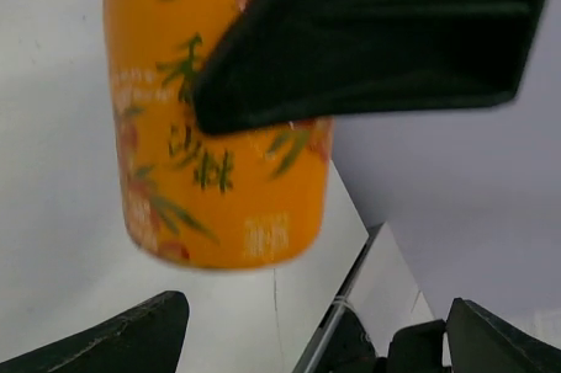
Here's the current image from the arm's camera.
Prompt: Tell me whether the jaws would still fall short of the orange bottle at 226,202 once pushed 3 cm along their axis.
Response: nope

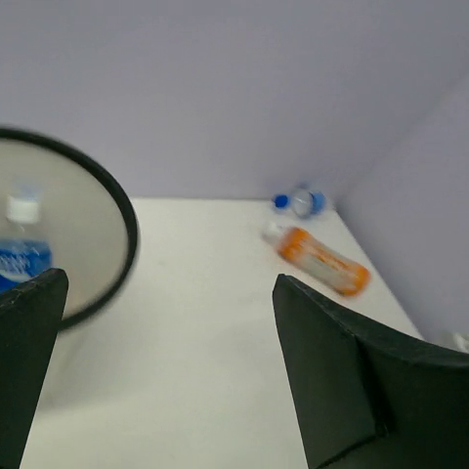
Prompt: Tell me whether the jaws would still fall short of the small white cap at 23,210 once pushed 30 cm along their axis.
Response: nope

